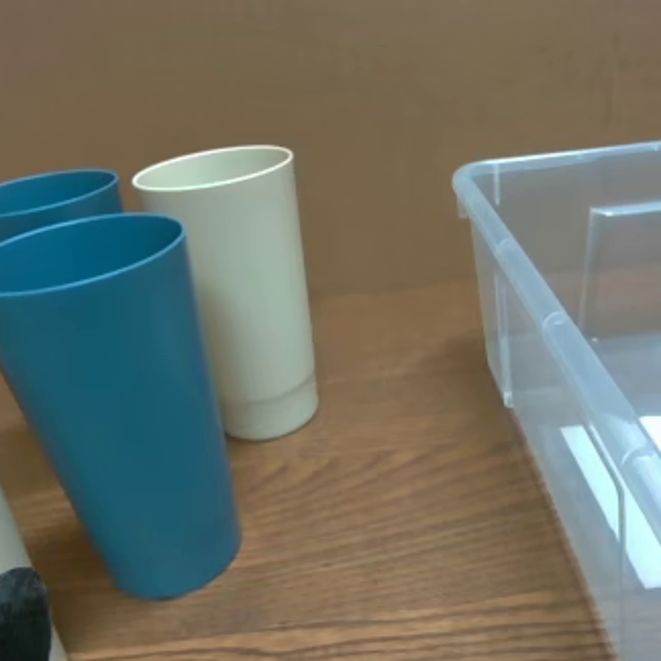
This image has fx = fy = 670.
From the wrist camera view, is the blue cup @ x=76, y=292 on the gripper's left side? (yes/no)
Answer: Yes
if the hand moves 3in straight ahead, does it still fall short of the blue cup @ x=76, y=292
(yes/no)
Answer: Yes
